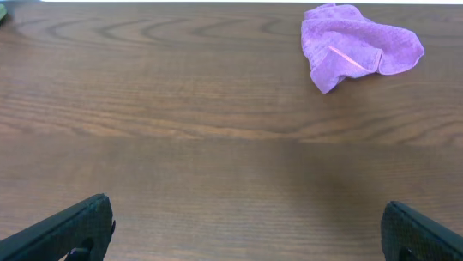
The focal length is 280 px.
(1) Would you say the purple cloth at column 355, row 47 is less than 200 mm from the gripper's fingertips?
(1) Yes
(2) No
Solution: 2
